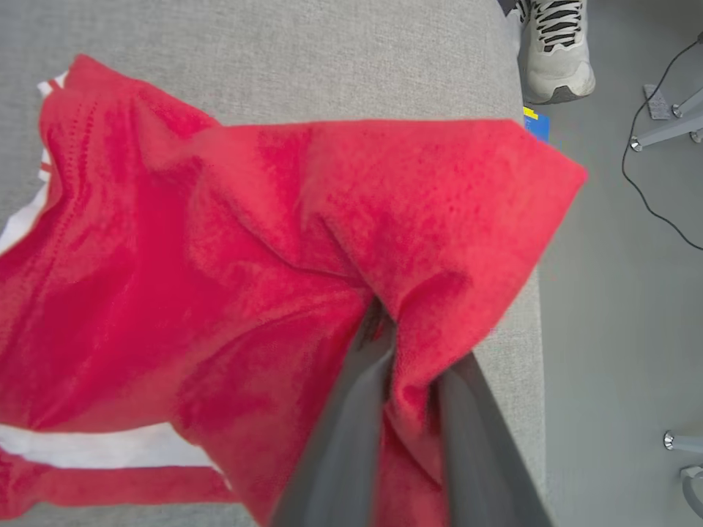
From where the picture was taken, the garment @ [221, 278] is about 0.144 m away.
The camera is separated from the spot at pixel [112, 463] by 0.160 m.
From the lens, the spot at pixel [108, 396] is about 0.153 m away.
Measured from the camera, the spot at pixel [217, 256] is 0.143 m away.
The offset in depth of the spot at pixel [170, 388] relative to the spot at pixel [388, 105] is -0.077 m.
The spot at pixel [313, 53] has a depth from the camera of 0.219 m.
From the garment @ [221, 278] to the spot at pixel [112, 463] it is 0.095 m.
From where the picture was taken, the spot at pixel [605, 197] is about 0.907 m away.
